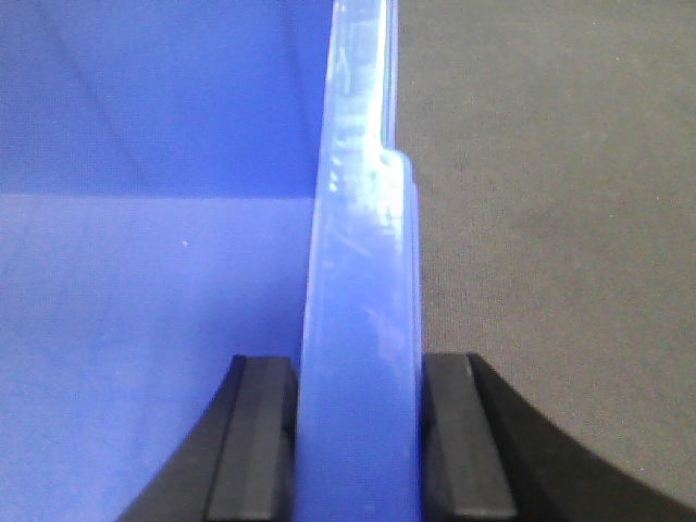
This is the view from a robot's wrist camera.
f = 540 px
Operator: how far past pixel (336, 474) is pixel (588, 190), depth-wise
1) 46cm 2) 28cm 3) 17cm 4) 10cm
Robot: 1
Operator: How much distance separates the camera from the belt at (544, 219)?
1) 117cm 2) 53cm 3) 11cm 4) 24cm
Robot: 2
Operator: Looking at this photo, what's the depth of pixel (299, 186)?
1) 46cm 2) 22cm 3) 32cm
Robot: 3
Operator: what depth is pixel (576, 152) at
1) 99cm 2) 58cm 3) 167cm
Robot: 2
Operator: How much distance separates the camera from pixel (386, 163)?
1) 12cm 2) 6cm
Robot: 1
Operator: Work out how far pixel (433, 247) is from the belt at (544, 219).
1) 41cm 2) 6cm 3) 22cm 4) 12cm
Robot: 4
